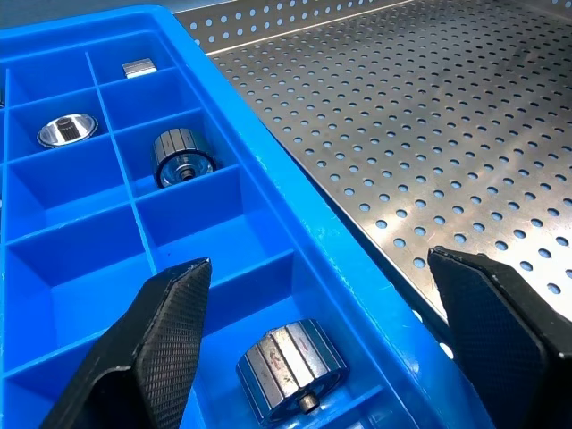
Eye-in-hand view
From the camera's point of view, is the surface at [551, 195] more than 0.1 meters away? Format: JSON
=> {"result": true}
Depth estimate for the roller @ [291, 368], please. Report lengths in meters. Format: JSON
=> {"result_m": 0.107}
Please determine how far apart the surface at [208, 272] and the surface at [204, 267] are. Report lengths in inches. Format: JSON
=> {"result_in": 0.2}
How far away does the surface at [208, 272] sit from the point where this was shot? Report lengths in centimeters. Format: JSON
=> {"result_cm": 10.5}
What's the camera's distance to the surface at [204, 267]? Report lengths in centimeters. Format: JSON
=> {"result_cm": 10.0}
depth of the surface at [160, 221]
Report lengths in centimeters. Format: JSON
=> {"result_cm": 16.6}
